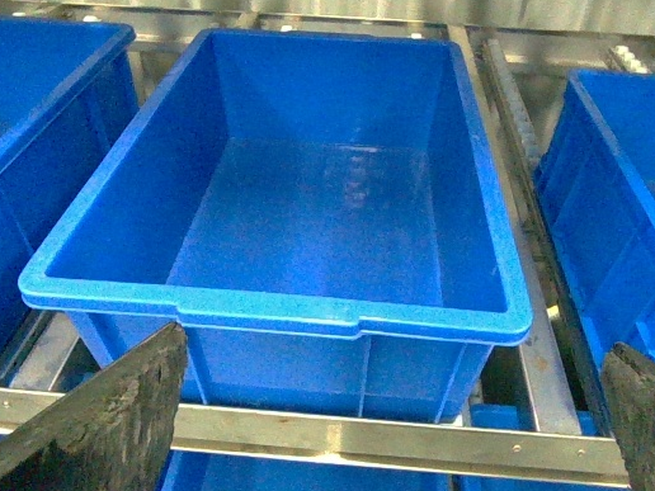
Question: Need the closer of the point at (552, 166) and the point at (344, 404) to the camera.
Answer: point at (344, 404)

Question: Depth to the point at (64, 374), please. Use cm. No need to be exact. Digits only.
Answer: 46

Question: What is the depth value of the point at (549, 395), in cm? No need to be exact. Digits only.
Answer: 43

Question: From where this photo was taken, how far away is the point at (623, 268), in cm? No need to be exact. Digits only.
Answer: 46

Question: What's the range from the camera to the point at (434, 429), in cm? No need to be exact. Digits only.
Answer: 41

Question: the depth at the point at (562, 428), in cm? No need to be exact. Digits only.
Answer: 41

